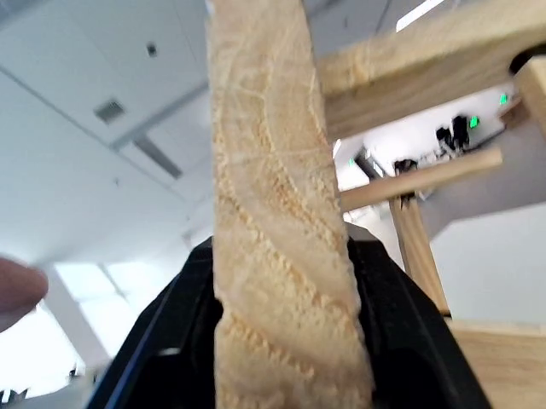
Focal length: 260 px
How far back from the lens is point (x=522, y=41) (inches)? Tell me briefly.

Maybe 3.7 inches.

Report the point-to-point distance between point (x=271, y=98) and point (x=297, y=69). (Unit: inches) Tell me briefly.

My estimate is 0.5 inches.

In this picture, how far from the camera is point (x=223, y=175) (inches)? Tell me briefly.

About 2.6 inches from the camera.

